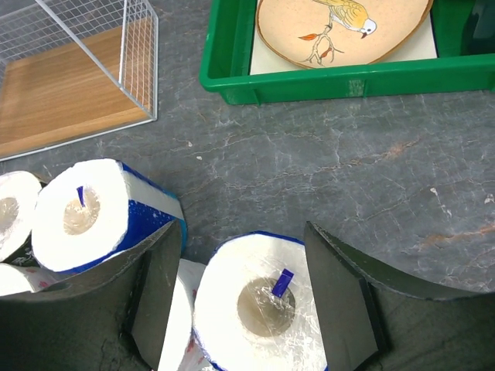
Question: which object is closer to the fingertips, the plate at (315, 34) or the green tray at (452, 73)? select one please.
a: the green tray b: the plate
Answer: a

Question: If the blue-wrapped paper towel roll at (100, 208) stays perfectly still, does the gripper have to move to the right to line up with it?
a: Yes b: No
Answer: b

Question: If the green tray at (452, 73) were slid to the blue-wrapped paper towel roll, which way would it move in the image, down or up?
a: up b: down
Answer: b

